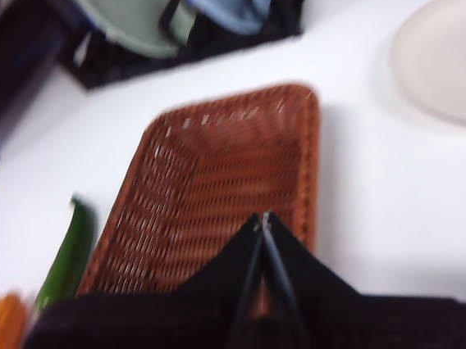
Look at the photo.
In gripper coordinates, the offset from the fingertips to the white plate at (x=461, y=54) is 19.8cm to the right, 2.8cm up and 26.5cm forward.
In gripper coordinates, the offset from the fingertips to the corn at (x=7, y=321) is 24.1cm to the left, 20.4cm down and 15.1cm forward.
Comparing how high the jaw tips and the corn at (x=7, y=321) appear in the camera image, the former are higher.
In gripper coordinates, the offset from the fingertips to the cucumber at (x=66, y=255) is 19.4cm to the left, 15.6cm down and 19.0cm forward.
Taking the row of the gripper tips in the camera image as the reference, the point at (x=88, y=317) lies below it.
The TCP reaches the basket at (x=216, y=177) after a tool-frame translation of 4.9cm to the left, 9.3cm down and 23.6cm forward.
